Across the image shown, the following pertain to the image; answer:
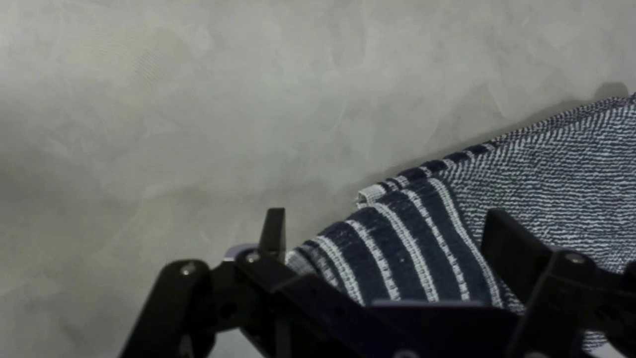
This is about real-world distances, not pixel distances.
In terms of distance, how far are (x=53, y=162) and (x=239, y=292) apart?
0.122 meters

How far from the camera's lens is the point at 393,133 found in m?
0.239

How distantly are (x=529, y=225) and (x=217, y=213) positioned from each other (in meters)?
0.192

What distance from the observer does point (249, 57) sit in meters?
0.210

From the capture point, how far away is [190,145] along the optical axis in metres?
0.193

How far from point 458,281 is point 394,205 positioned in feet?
0.180

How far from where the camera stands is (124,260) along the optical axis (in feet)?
0.577

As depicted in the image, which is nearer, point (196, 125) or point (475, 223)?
point (196, 125)

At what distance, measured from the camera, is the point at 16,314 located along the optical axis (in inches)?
6.25

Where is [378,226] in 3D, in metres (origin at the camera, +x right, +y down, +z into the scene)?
(0.031, 0.023, 0.189)

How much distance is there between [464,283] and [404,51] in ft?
0.507

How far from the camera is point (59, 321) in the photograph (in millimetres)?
164

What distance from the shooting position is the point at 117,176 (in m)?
0.179

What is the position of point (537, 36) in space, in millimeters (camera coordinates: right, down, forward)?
(180, -119, 300)

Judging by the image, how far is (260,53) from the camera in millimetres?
212

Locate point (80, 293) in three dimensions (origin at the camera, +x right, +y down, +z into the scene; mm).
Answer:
(-109, 52, 168)

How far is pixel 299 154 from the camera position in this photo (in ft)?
0.702

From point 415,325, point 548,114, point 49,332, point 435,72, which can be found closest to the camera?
point 415,325

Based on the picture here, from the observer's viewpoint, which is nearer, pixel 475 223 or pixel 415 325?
pixel 415 325

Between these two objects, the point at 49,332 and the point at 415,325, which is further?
the point at 49,332

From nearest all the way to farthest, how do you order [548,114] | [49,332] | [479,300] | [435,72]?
[49,332], [479,300], [435,72], [548,114]

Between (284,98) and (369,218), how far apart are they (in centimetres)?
8.6

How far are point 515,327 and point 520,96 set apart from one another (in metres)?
0.251
